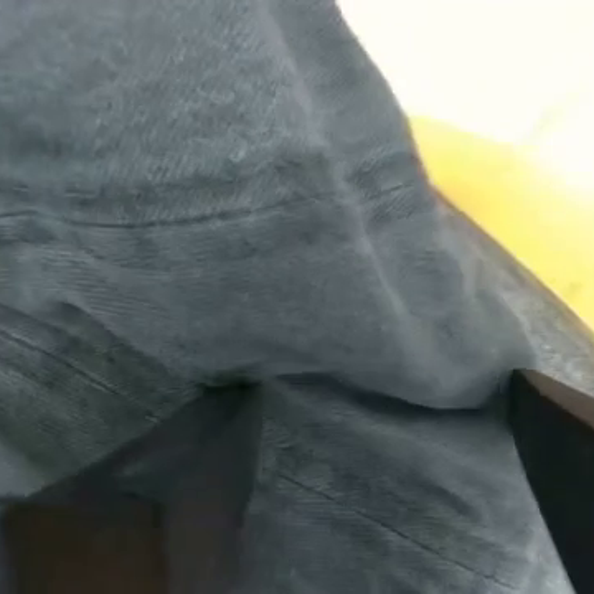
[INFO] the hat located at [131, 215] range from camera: 9.8 centimetres
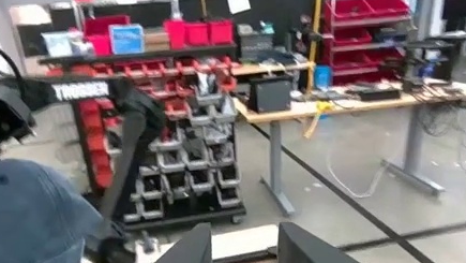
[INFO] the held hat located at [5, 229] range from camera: 31.5 centimetres
